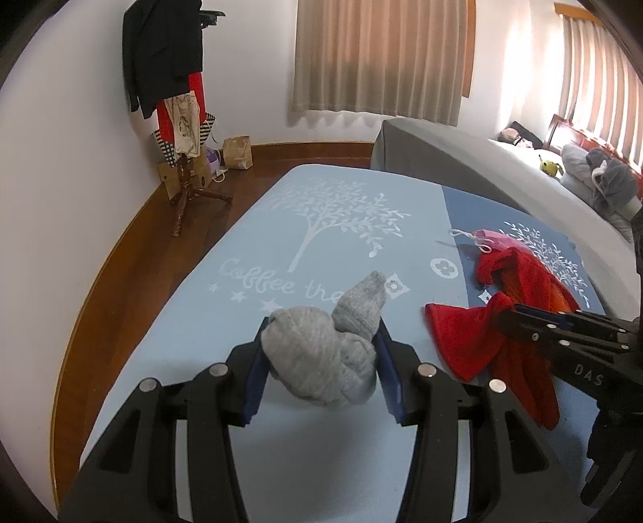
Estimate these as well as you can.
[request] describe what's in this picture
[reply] A black gripper holds a grey balled-up fabric item over a blue tree-print ironing-board-like surface with red cloth on it, in a bedroom with a bed, curtains and a clothes stand.
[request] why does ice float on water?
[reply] Ice is less dense than liquid water because water expands as it freezes.
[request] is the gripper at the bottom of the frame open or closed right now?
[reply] It's partly closed, with its jaws around a grey bundle of fabric.
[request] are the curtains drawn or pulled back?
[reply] The curtains are drawn across the windows.
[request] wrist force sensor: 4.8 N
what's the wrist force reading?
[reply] The wrist force sensor reads 4.8 N.
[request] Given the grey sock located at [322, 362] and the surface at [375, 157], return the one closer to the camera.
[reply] the grey sock located at [322, 362]
